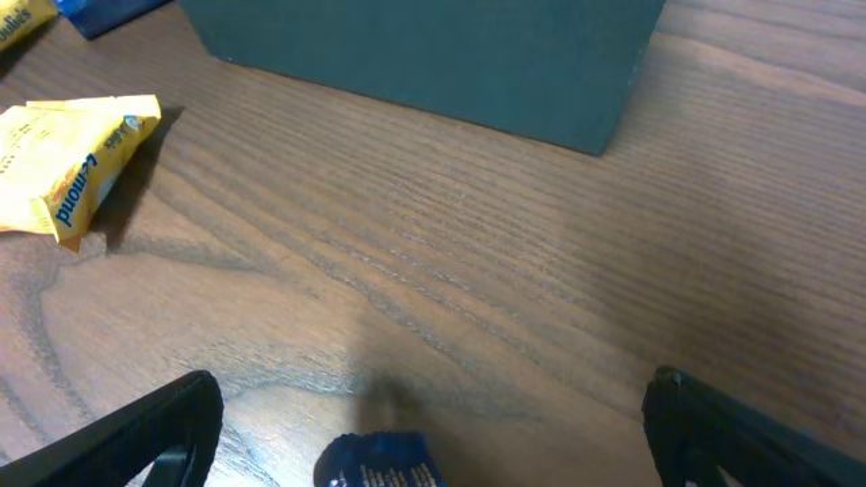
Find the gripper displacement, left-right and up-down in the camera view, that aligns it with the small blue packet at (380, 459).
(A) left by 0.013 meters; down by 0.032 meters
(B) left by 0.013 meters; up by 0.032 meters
A
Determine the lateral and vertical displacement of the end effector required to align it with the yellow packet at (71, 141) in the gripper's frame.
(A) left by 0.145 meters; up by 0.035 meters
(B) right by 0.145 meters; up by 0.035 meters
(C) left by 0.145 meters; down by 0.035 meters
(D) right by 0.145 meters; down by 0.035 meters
A
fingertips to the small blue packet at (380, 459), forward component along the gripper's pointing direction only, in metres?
0.012 meters.
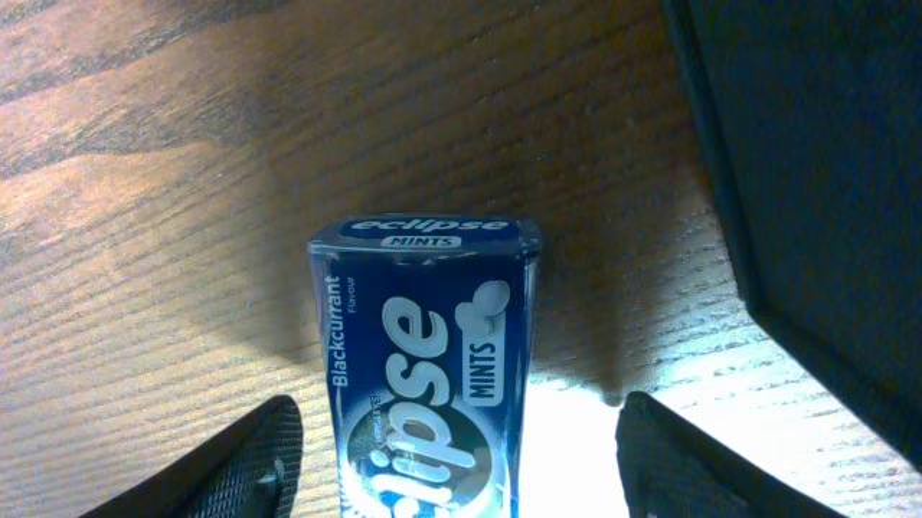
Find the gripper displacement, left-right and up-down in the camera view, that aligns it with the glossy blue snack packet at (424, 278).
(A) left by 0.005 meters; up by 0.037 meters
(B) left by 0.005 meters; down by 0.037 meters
A
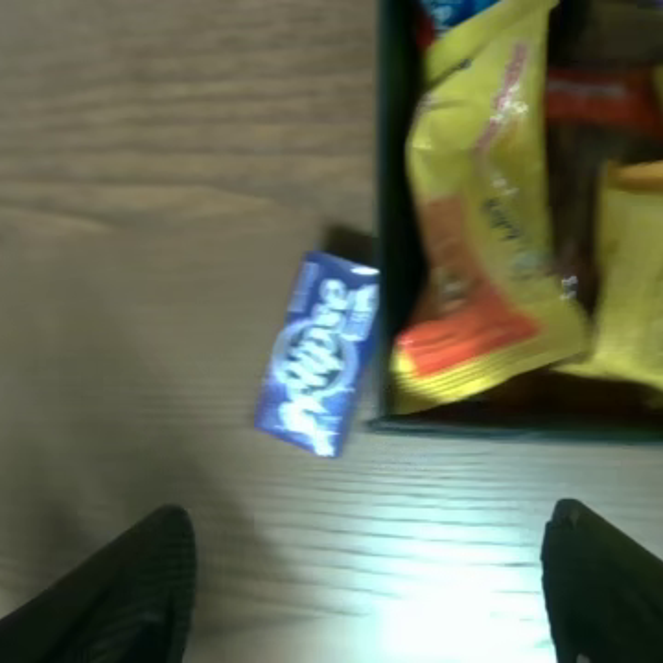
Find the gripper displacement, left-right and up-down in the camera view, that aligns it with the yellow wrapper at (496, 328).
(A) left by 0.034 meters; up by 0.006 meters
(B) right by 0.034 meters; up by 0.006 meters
B
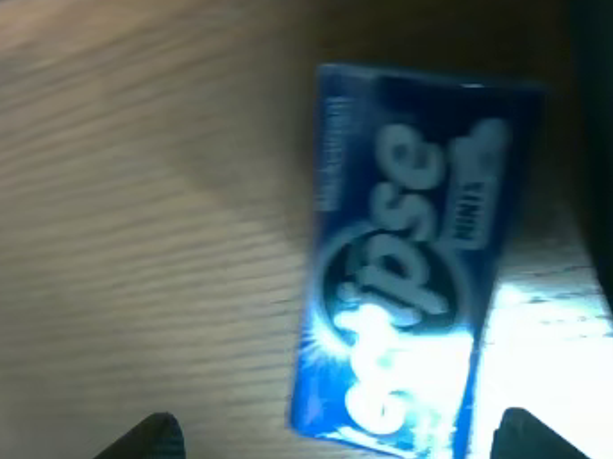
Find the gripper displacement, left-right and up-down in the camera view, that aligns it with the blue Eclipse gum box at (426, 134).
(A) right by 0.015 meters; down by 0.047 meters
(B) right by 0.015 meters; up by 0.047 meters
B
